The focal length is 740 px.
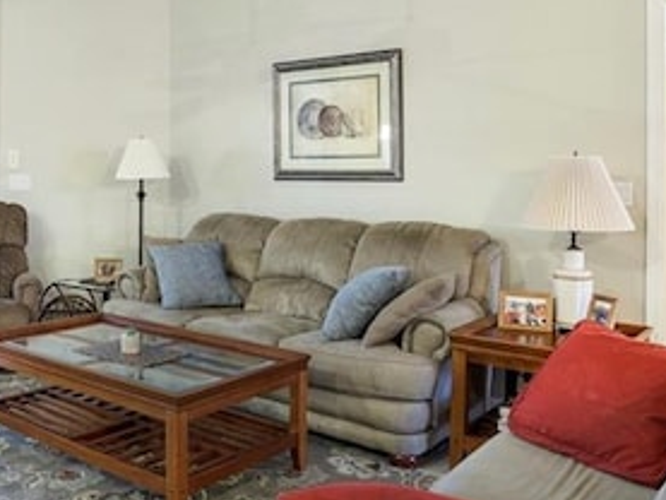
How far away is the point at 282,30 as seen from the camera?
483cm

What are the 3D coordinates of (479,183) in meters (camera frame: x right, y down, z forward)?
(0.75, -0.37, 4.25)

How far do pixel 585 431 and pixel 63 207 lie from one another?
3982 millimetres

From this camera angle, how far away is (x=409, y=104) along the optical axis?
4424mm

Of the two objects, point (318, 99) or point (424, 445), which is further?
point (318, 99)

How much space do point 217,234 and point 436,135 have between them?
149 cm

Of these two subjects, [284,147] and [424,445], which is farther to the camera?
[284,147]

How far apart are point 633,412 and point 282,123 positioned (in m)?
3.07

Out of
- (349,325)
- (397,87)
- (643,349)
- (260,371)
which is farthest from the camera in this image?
(397,87)

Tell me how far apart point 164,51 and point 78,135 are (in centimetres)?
93

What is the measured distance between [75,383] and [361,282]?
1.45 meters

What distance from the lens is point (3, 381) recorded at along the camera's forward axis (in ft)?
13.2

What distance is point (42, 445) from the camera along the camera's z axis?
10.6 ft

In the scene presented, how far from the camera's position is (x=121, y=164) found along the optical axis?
4.83 meters

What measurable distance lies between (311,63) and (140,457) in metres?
2.75

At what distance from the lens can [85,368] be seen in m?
2.93

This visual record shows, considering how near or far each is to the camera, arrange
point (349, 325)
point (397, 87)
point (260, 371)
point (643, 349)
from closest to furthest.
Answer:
1. point (643, 349)
2. point (260, 371)
3. point (349, 325)
4. point (397, 87)

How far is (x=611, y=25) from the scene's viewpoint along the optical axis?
3821mm

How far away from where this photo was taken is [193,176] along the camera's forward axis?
5355mm

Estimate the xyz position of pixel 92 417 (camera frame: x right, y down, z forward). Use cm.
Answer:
(-107, 75, 323)

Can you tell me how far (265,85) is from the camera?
4.95m

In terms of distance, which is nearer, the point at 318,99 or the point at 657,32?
the point at 657,32

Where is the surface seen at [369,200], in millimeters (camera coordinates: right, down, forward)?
(190, -310, 4636)
